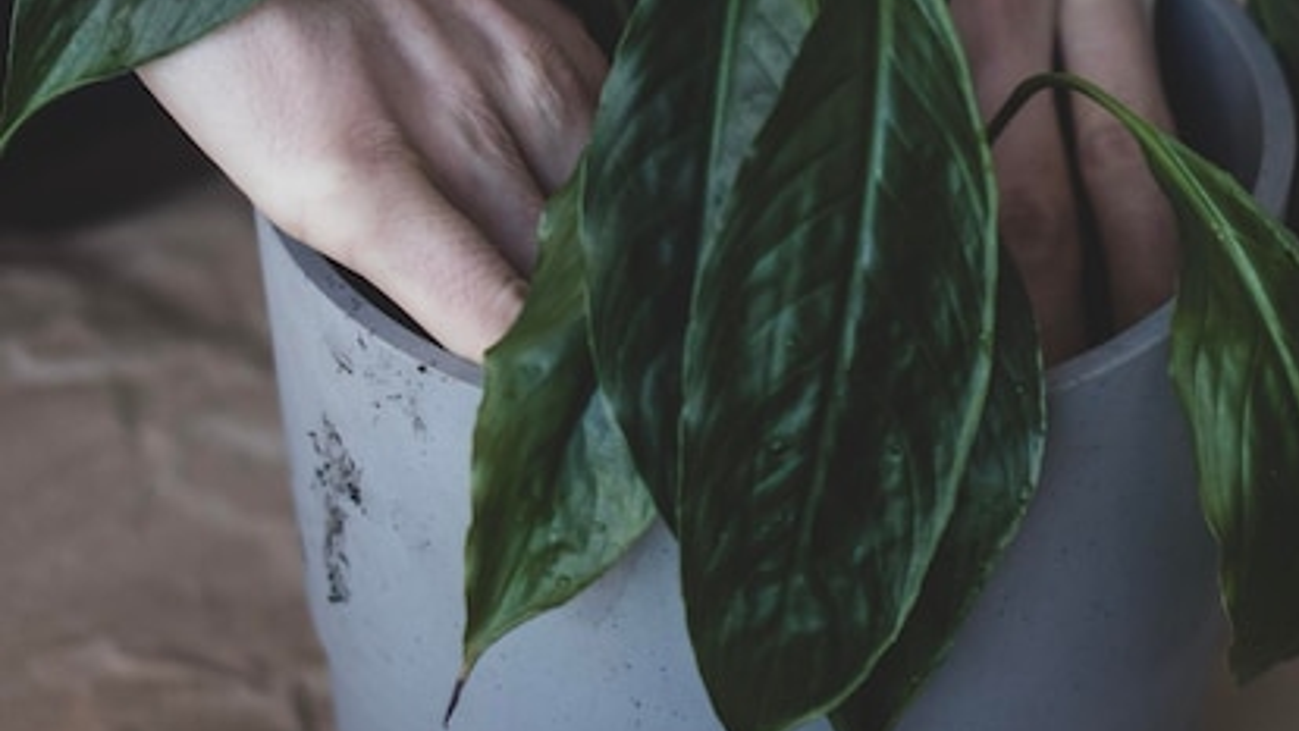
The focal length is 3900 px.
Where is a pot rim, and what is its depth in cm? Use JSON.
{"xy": [1074, 368], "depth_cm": 72.3}
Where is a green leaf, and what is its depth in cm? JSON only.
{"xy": [836, 349], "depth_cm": 67.6}
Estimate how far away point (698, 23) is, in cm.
70.9
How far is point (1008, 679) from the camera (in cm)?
74.7
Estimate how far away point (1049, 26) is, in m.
0.877
